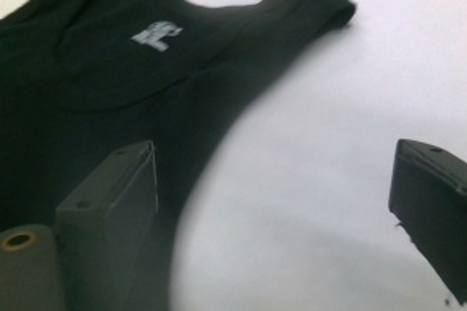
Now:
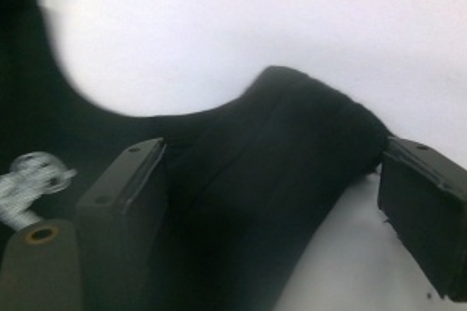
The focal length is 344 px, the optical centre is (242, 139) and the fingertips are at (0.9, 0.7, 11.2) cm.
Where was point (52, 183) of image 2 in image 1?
[171, 32]
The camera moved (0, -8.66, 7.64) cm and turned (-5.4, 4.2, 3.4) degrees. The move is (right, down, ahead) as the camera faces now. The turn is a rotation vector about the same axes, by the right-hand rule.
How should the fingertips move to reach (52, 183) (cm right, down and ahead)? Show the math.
Match in image 1: (171, 32)
Lens distortion: small
Corrected for the turn = (171, 32) rotated by (5.4, -4.2, -3.4) degrees = (134, -2)
Disparity in y = -2 - 183 = -185 px
Pixels from centre = -2 - 139 = -141 px
Depth = (focal length * move down - pixels from centre * move ahead) / disparity = (344 * (-8.66) - (-141) * 7.64) / (-185) = (-2979.04 - (-1077.24)) / (-185) = -1901.8 / (-185) = 10.3 cm
Right of the camera = (x - centre x) * depth / focal length = (52 - 242) * 10.3 / 344 = -5.7 cm
Down from the camera = (y - centre y) * depth / focal length = (183 - 139) * 10.3 / 344 = 1.3 cm
Offset = (right, down, depth) - fingertips = (-5.7, 1.3, 10.3) - (0.9, 0.7, 11.2) = (-6.6, 0.6, -0.9) cm
Is that point where the fingertips would close? no
